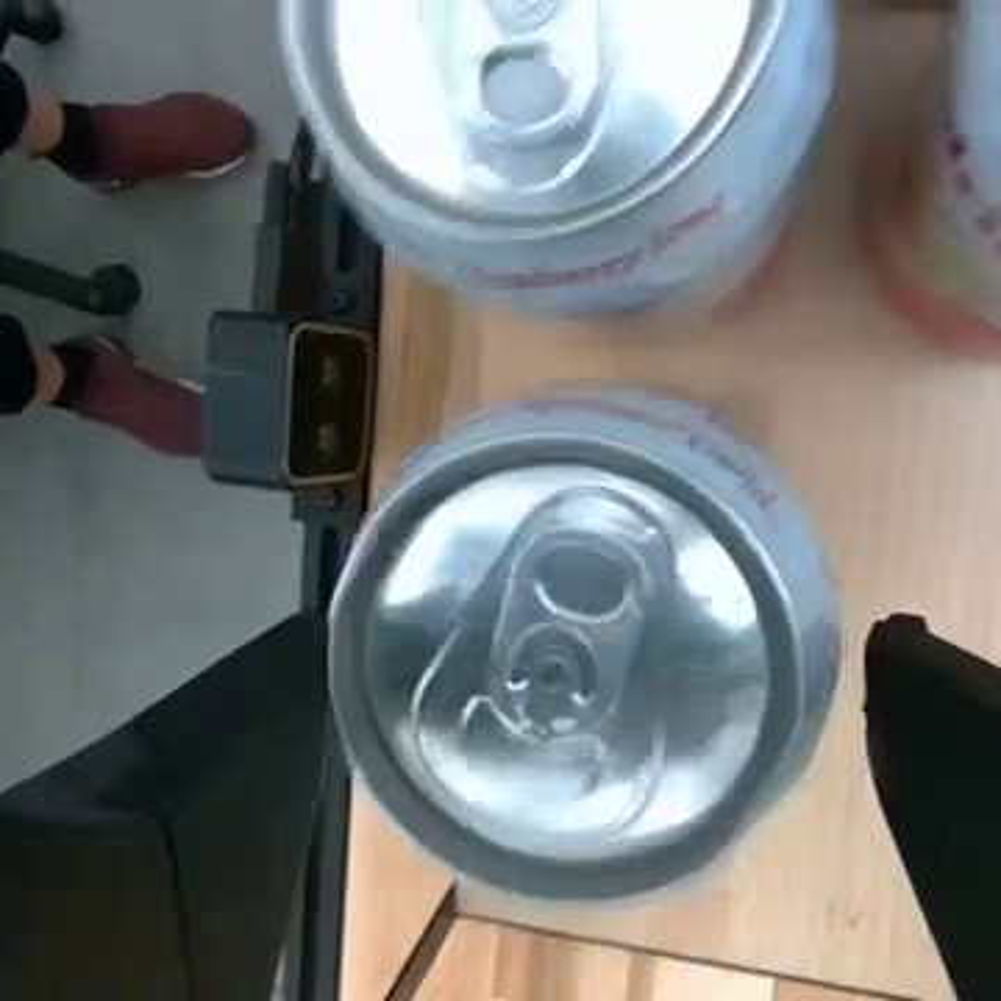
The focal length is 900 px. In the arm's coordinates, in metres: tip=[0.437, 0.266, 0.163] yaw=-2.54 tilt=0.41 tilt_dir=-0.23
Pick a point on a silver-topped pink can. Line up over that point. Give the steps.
Silver-topped pink can: pixel (582, 668)
Where the gripper would land: (605, 657)
Gap right in the image ≈ 0.000 m
Gap up in the image ≈ 0.002 m
Image right, in the arm's axes = (cos(yaw), sin(yaw)) = (cos(-2.54), sin(-2.54)) = (-0.824, -0.566)
Image up, in the arm's axes = (-sin(yaw), cos(yaw)) = (0.566, -0.824)
Move = gap right × image right + gap up × image up = 0.000 × (-0.824, -0.566) + 0.002 × (0.566, -0.824) = (0.001, -0.002) m
New position = tip + move = (0.437, 0.266) + (0.001, -0.002) = (0.438, 0.264) m
Length of the move = √(0.001² + (-0.002)²) = 0.002 m
Lined up before the move (within 0.02 m)? 0.002 < 0.02, so yes
